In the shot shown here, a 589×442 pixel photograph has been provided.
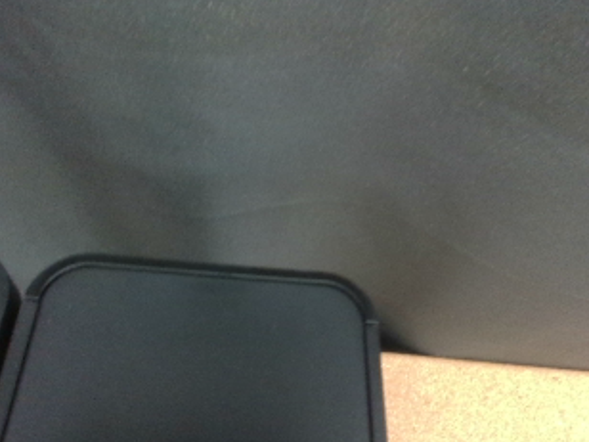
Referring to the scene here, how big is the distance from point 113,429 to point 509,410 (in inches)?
17.05

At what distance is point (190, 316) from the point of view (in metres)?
0.198

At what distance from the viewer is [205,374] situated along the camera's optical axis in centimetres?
18.8

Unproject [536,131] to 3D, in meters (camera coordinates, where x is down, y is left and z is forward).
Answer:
(-0.041, -0.110, 0.266)

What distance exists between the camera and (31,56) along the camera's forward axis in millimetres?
266

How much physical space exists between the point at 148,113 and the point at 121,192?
8.2 cm

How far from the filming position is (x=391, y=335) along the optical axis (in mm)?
511

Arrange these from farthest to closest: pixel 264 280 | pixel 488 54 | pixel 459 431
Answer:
pixel 459 431 > pixel 488 54 > pixel 264 280

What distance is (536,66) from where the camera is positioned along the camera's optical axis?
0.240 meters

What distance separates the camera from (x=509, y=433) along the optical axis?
19.92 inches

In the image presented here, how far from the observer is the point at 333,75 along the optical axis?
267 mm

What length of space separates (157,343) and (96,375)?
20 millimetres

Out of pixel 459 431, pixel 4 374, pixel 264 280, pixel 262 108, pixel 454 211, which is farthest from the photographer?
pixel 459 431

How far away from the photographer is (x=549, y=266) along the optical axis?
34.9cm

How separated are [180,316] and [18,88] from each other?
0.545 ft

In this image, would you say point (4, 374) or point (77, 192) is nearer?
point (4, 374)

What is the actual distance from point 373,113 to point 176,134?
0.098m

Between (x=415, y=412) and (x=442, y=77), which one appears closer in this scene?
(x=442, y=77)

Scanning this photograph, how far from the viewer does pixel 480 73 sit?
25.3 centimetres

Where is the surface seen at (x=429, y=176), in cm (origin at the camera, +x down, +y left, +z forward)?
(-2.4, -7.4, 32.2)

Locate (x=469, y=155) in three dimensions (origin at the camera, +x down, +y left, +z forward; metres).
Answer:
(-0.033, -0.089, 0.296)

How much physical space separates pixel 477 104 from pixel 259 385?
0.533 ft

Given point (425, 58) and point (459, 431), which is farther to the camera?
point (459, 431)
